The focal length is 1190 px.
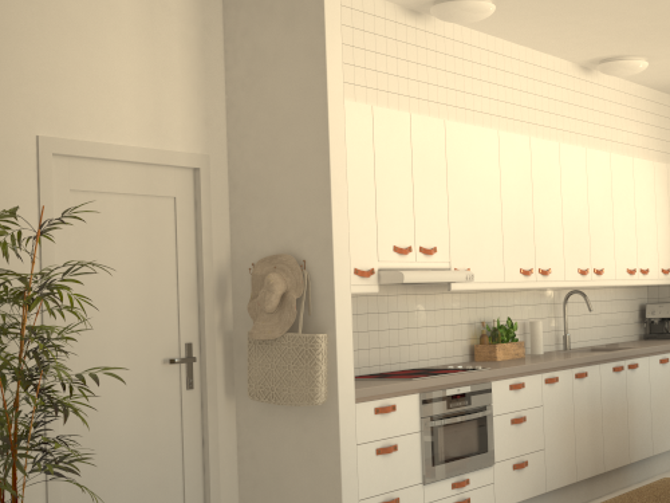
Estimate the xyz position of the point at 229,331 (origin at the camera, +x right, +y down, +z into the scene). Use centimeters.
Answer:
(-49, 38, 566)

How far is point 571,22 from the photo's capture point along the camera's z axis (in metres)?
6.79

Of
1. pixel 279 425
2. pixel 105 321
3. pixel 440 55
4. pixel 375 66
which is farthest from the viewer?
pixel 440 55

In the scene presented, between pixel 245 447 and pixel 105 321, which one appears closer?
pixel 105 321

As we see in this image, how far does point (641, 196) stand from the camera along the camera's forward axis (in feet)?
28.8

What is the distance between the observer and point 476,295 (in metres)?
7.43

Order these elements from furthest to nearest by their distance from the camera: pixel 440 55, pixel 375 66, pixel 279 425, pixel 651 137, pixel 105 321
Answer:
pixel 651 137 → pixel 440 55 → pixel 375 66 → pixel 279 425 → pixel 105 321

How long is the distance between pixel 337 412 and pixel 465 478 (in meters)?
1.20

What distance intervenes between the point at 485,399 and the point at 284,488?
4.56 feet

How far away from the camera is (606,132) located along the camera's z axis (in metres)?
8.35

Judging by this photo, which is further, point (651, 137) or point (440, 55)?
point (651, 137)

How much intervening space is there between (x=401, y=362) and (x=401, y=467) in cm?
110

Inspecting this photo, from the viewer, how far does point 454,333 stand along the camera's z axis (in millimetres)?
7212

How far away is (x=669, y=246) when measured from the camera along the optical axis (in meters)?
9.16

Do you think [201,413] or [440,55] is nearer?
[201,413]

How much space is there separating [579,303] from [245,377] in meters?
3.69

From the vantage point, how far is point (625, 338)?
30.1 feet

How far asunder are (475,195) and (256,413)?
6.66ft

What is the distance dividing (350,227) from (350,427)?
41.5 inches

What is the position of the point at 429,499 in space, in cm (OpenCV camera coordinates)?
(47, 123, 590)

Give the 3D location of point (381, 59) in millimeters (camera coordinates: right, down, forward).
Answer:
(242, -995, 6186)

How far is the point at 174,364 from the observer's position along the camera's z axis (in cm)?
542

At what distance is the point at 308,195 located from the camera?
5403 millimetres
